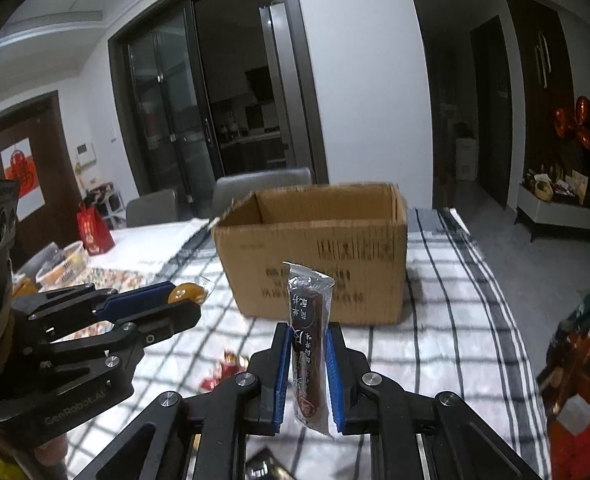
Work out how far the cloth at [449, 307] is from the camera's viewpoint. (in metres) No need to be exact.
0.3
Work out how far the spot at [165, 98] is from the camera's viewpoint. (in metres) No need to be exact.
1.5
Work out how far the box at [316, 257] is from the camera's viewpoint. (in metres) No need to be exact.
0.3
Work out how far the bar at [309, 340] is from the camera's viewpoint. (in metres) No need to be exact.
0.1
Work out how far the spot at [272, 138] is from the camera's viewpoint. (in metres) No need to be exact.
3.3
